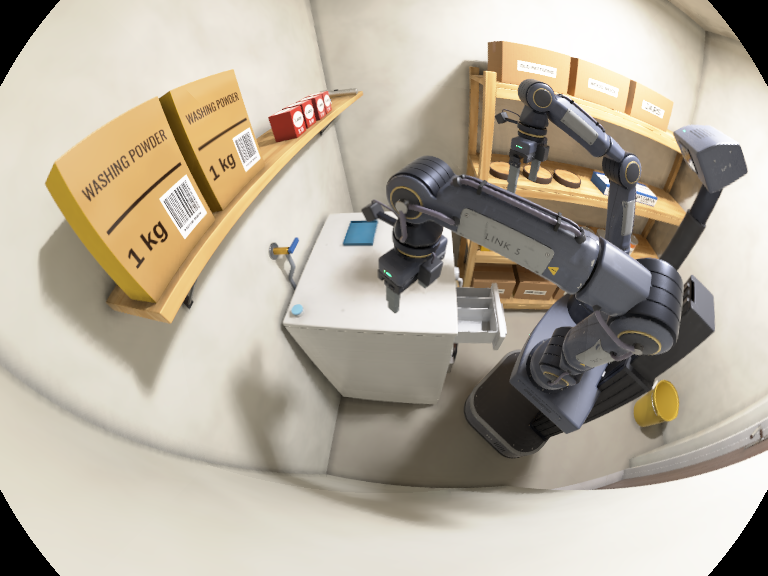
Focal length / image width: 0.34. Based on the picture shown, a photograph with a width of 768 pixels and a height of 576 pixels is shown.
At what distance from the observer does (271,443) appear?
0.716 m

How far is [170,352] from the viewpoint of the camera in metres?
0.386

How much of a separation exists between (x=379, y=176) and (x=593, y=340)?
1.384 m

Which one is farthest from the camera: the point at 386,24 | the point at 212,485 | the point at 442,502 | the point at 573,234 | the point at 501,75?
the point at 386,24

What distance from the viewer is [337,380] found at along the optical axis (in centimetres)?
119.6

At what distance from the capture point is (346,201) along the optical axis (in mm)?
1491

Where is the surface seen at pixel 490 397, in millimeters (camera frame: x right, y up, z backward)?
(516, -531, -1119)

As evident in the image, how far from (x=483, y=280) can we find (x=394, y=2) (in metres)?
1.599

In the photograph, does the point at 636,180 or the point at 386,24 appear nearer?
the point at 636,180

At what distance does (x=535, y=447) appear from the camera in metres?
0.916

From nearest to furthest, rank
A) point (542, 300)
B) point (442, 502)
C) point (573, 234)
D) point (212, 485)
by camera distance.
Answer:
1. point (573, 234)
2. point (212, 485)
3. point (442, 502)
4. point (542, 300)

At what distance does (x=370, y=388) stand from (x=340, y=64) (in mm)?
1608

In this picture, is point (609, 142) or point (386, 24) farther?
point (386, 24)

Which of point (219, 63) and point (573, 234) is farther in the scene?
point (219, 63)

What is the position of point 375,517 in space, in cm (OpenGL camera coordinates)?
(-1.6, -42.1, -34.9)

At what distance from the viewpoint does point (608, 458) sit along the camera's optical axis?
2.999 feet

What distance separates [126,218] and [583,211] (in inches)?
79.26

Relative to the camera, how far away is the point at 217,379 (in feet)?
1.700

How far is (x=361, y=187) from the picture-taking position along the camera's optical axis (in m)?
1.493

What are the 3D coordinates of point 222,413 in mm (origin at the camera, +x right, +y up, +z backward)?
(-407, -316, -518)

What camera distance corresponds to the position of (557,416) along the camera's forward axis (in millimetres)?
554

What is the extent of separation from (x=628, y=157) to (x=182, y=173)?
0.863 m

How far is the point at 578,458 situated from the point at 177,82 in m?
2.207
